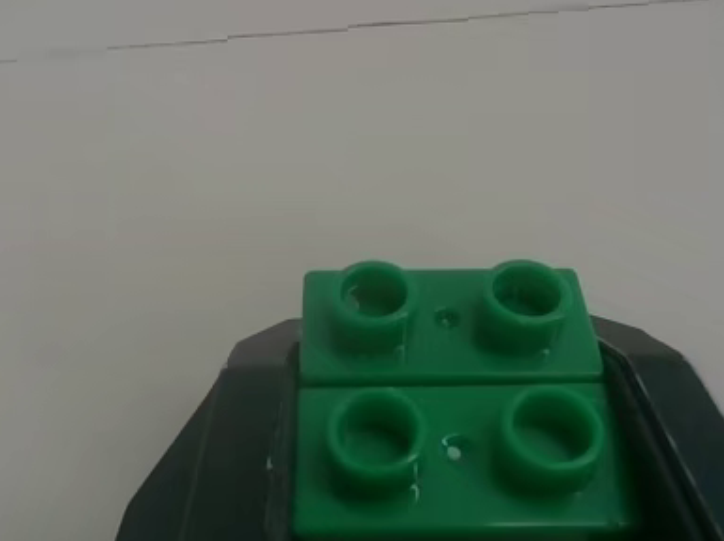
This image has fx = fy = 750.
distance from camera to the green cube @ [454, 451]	7.1 cm.
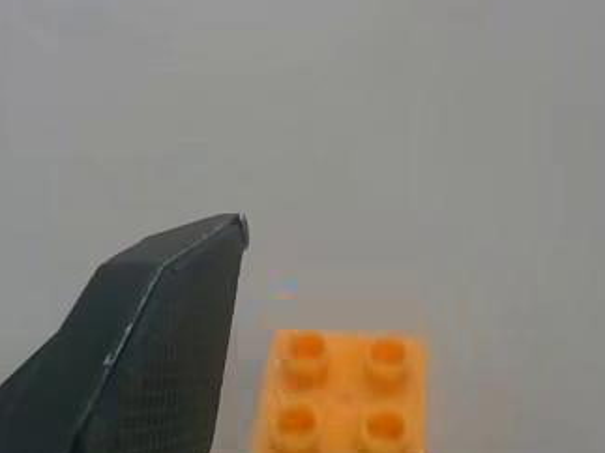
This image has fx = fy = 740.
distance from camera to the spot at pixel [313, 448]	13.2 cm.
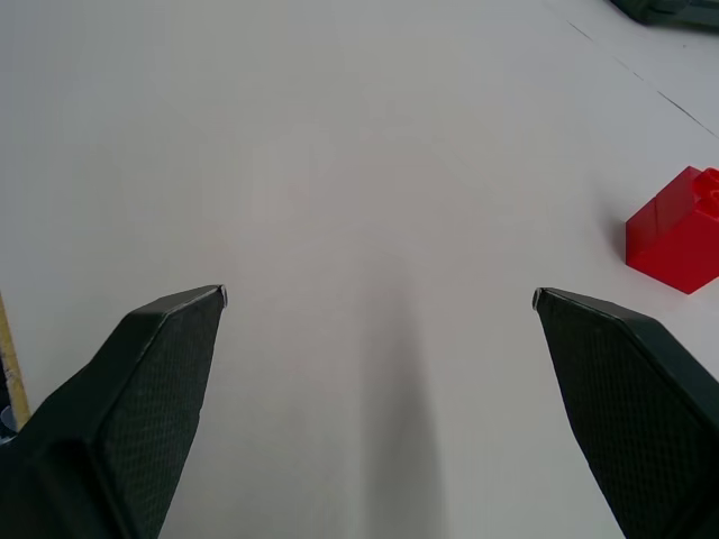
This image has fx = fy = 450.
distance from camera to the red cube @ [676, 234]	18.3 cm.
